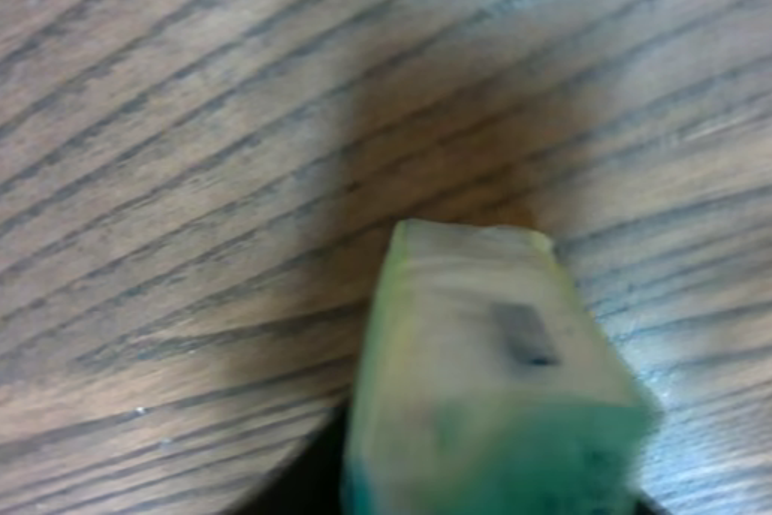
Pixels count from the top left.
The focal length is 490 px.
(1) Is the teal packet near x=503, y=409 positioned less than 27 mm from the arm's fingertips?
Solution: No
